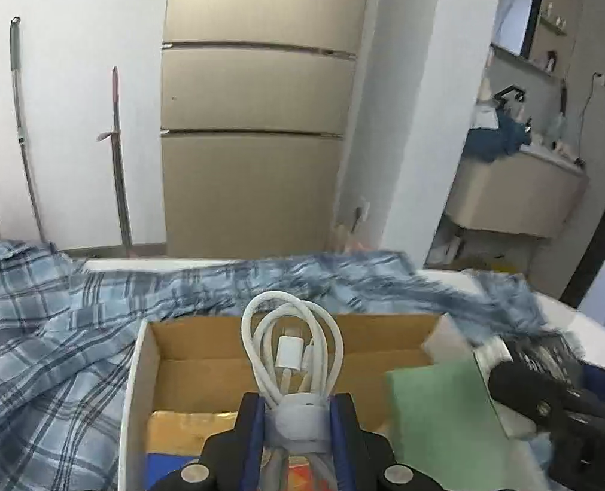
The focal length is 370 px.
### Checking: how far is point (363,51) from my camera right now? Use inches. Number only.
55.2

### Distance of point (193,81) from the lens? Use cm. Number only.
87.6

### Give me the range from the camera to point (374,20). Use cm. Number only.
132.6

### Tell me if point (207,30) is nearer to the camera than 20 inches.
no

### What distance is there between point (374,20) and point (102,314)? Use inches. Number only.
60.5

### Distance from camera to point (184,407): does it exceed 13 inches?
no

